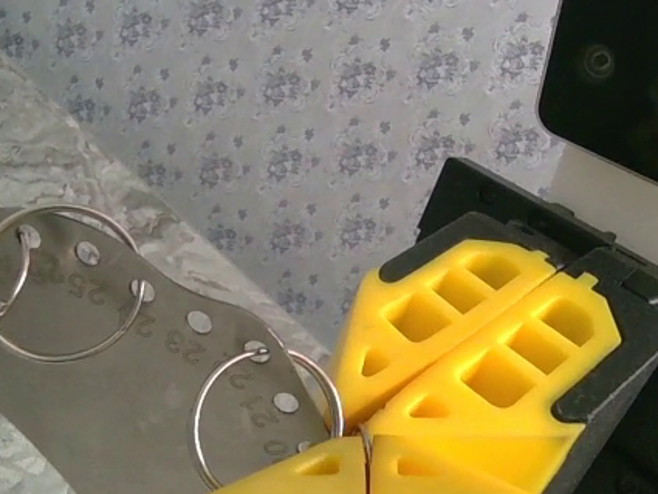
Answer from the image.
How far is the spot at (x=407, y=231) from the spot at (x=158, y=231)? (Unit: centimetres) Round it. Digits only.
27

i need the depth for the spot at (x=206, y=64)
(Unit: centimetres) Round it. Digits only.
70

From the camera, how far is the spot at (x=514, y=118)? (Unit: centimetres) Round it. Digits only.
63

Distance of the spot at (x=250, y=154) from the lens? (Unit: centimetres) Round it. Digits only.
72

